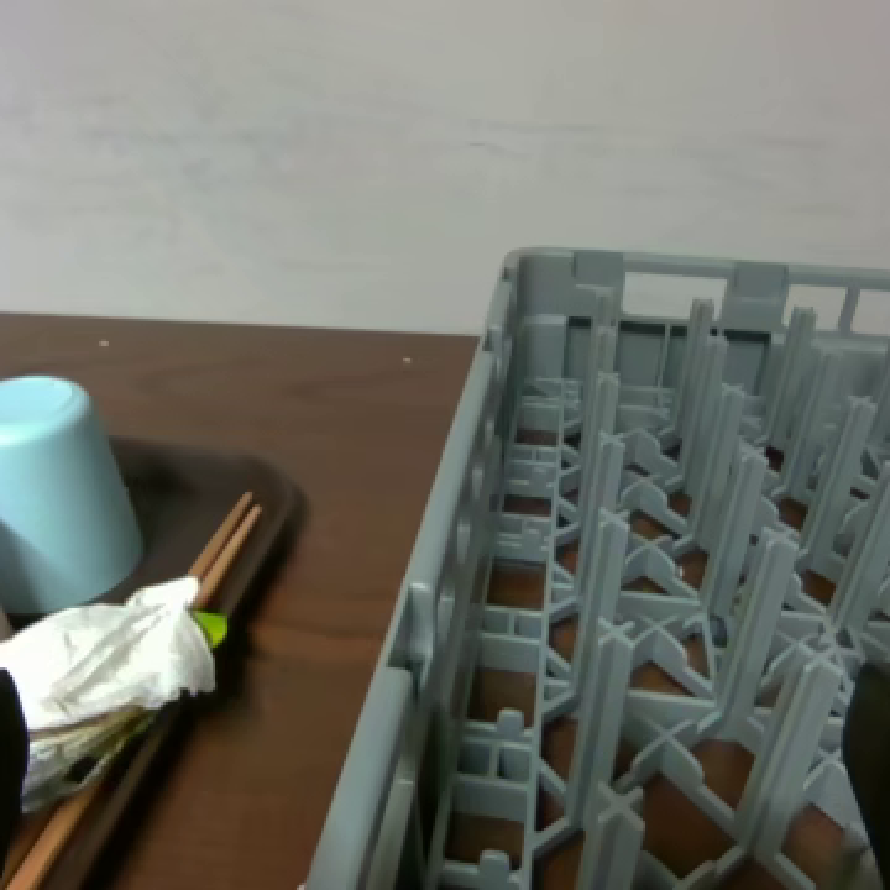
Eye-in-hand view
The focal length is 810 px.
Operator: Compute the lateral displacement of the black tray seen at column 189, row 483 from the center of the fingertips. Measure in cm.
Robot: 13.5 centimetres to the left.
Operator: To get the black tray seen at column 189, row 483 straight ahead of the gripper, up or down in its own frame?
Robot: Down.
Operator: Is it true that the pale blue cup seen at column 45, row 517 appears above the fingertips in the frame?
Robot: Yes.
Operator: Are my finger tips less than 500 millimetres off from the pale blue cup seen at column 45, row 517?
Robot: Yes.
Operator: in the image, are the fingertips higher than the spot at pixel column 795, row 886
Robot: Yes.
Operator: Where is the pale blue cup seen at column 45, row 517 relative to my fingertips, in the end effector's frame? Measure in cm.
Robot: 16.0 centimetres to the left, 9.1 centimetres down, 20.9 centimetres forward.
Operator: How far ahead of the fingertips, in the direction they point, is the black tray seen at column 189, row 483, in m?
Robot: About 0.307 metres.
